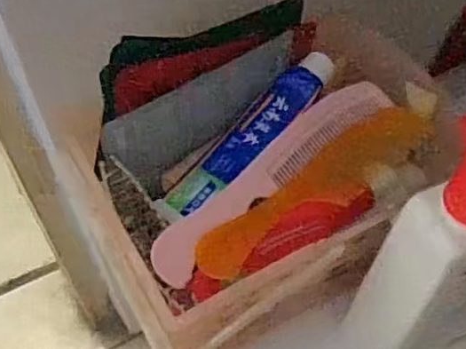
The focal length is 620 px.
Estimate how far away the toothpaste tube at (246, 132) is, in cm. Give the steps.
Edge pixels: (163, 220), (327, 55)
Actual span ≈ 16.8 cm
Span in pixels = √((327 - 163)² + (220 - 55)²) = 233 px
Depth = focal length × actual span / span in pixels = 620 × 16.8 / 233 = 44.7 cm
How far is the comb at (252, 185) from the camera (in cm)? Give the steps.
Edge pixels: (156, 273), (373, 83)
Actual span ≈ 19.9 cm
Span in pixels = √((373 - 156)² + (273 - 83)²) = 288 px
Depth = focal length × actual span / span in pixels = 620 × 19.9 / 288 = 42.8 cm
